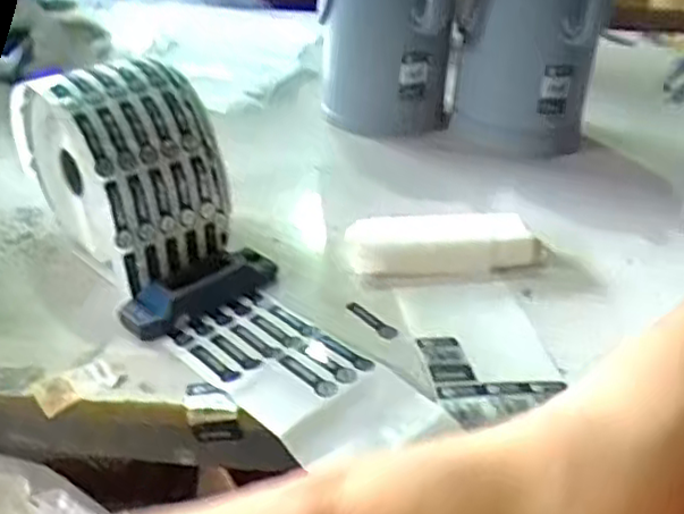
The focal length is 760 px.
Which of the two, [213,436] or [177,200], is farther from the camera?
[177,200]

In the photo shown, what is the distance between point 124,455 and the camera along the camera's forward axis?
0.534 m

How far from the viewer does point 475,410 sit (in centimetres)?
51.2

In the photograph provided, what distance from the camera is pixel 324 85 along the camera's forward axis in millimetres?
981

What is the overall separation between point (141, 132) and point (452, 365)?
0.299 m

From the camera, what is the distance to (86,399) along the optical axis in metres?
0.512

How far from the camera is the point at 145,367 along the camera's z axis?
21.40 inches

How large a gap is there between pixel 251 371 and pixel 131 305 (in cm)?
11.6

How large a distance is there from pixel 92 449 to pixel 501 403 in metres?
0.287

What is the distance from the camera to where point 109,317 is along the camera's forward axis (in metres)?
0.583

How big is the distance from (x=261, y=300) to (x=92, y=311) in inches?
5.18

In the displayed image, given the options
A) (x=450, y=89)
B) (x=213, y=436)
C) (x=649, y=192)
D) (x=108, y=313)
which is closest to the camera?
(x=213, y=436)

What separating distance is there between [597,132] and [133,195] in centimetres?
56.9

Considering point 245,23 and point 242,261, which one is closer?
point 242,261

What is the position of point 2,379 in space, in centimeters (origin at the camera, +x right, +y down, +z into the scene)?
(-23.5, 8.5, 52.7)

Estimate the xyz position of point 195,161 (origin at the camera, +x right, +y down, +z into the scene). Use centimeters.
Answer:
(-11.9, -7.7, 61.5)

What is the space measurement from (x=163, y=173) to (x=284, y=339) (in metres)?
0.164

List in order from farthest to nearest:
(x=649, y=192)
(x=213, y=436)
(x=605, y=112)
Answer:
(x=605, y=112)
(x=649, y=192)
(x=213, y=436)

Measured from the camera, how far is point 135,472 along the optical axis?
1.784ft

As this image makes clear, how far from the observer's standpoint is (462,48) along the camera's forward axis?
34.20 inches

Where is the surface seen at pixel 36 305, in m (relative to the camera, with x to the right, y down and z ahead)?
(-0.243, 0.039, 0.604)

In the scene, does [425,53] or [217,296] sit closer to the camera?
[217,296]

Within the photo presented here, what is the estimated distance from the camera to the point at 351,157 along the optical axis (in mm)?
832
